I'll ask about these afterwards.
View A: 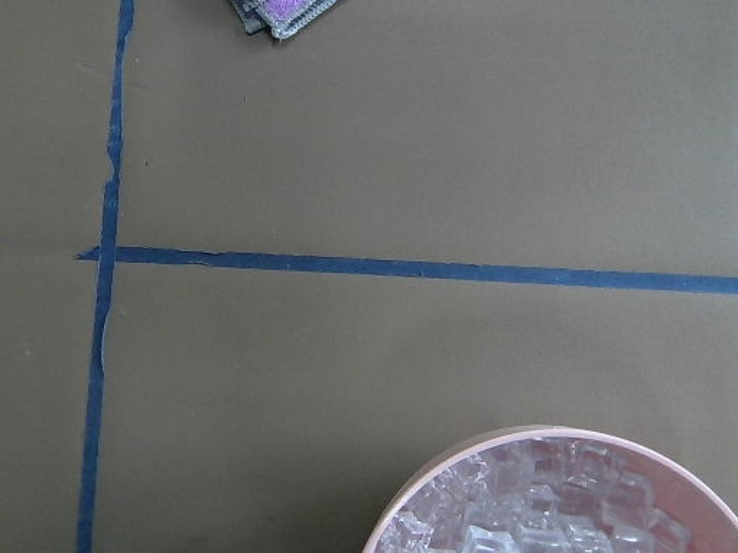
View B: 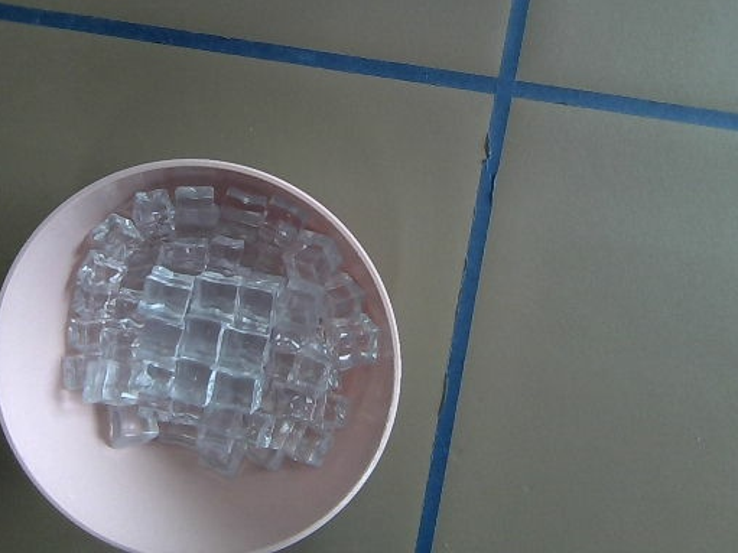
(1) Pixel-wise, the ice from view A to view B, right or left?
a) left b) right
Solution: a
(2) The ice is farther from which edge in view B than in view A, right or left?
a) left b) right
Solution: b
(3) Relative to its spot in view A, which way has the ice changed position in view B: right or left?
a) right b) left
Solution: b
